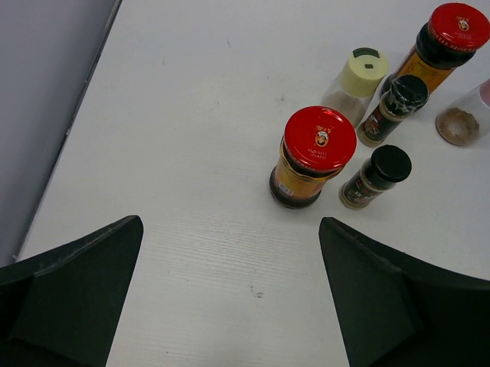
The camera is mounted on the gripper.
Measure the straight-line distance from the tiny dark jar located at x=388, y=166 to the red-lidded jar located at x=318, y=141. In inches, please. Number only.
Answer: 3.3
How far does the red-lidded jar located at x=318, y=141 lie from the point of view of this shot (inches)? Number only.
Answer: 10.2
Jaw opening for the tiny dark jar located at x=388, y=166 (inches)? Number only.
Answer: 1.4
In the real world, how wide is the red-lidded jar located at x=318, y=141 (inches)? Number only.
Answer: 2.2
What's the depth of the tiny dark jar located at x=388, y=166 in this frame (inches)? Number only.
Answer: 11.4
